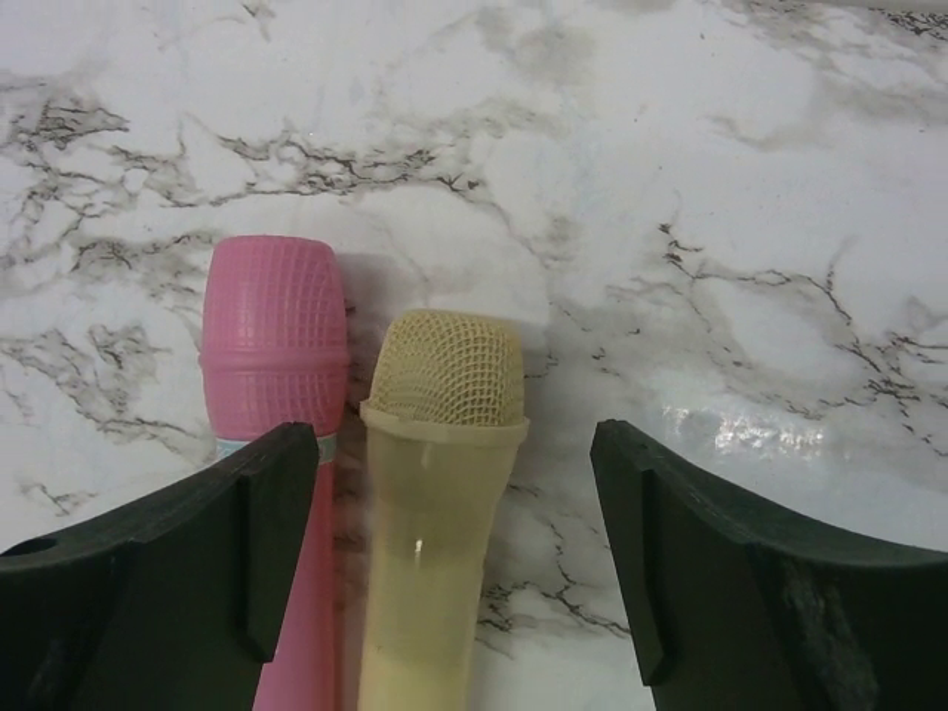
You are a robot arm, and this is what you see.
Input: Which of the pink microphone near (274,356) or the yellow microphone near (442,411) could be slid left, as the camera sees it, without getting any closer to the other?
Output: the pink microphone
Input: If a right-to-left scan line sweeps across the photo, does it pass the gripper before or after the pink microphone near (274,356)?
Output: before
